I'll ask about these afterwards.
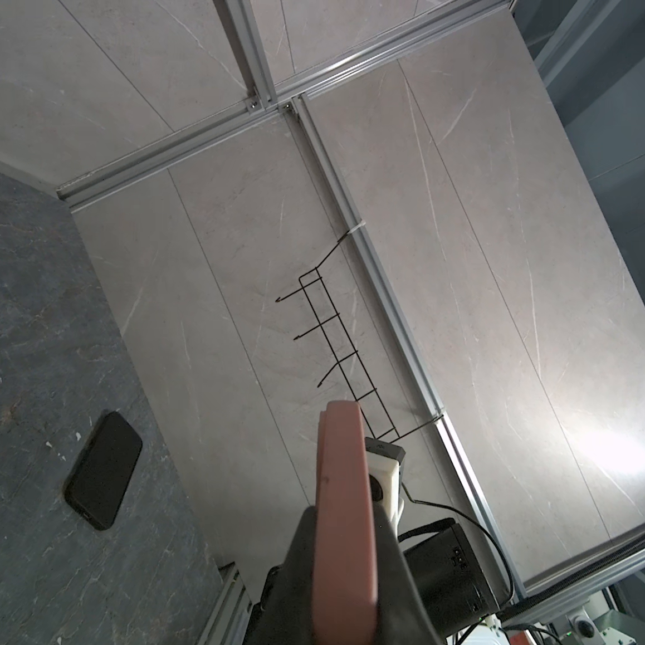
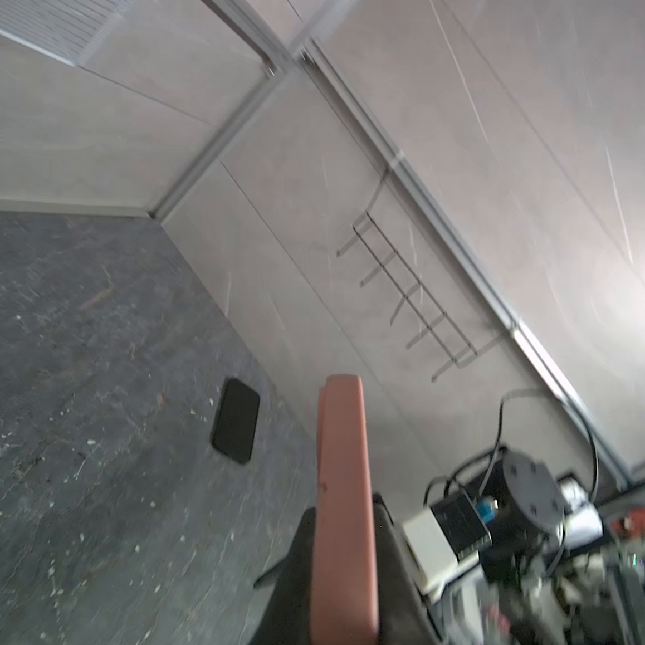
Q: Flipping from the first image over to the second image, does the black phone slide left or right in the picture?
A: right
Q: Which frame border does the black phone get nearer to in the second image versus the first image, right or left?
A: right
